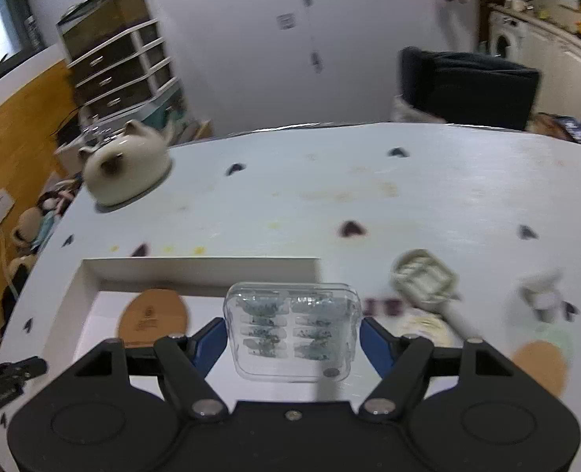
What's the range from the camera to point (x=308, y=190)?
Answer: 39.3 cm
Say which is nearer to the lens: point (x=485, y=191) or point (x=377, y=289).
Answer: point (x=377, y=289)
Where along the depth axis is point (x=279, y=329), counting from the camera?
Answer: 12.5 cm
